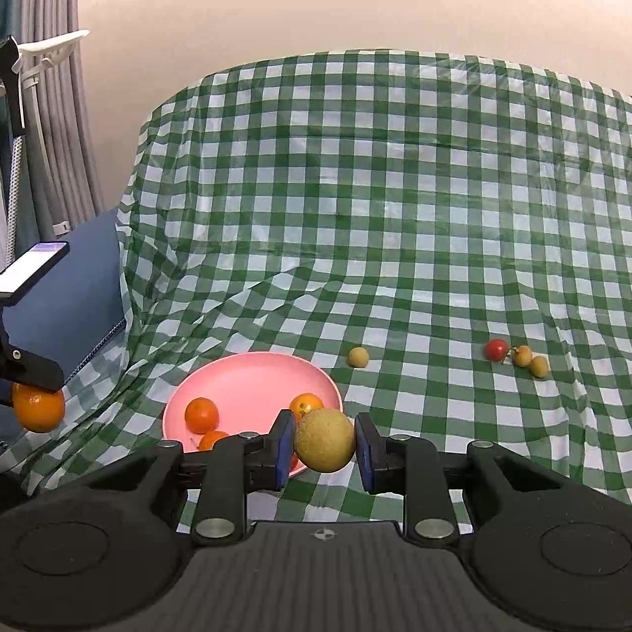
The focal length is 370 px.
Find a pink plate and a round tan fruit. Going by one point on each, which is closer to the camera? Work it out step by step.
Pink plate: pixel (250, 373), depth ≈ 45.4 cm
Round tan fruit: pixel (324, 438), depth ≈ 12.4 cm
Comparison: 12.4 < 45.4
Answer: round tan fruit
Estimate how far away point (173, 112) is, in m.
0.63
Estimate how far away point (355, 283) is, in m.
0.63
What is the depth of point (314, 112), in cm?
61.7
